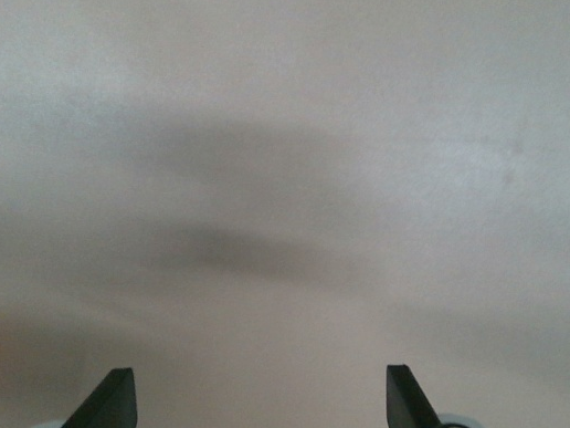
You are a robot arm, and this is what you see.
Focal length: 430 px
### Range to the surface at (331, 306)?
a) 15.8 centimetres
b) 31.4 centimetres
b

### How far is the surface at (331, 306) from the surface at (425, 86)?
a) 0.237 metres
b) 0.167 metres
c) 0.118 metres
b

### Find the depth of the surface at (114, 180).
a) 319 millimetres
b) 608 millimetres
a

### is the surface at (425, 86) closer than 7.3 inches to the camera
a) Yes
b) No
b

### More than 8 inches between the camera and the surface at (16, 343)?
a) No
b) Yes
b

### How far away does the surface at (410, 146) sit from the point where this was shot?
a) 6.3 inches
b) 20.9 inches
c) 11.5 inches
c

